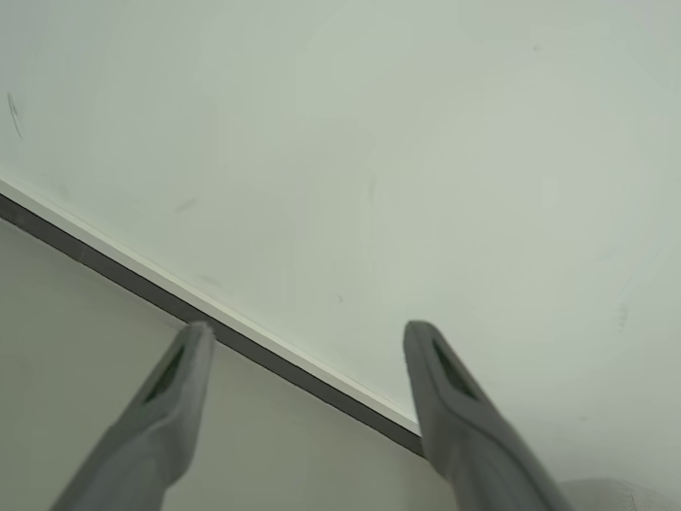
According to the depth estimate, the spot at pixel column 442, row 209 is 0.68 m from the camera.
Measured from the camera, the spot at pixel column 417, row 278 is 0.73 m away.
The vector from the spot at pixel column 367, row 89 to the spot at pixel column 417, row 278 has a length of 0.28 m.
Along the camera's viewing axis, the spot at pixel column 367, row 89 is 0.61 m out.
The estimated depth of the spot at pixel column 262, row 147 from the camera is 0.65 m.
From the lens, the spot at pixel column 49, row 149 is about 0.66 m away.
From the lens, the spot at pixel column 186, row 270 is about 0.74 m away.
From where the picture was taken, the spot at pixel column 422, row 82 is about 0.60 m away.
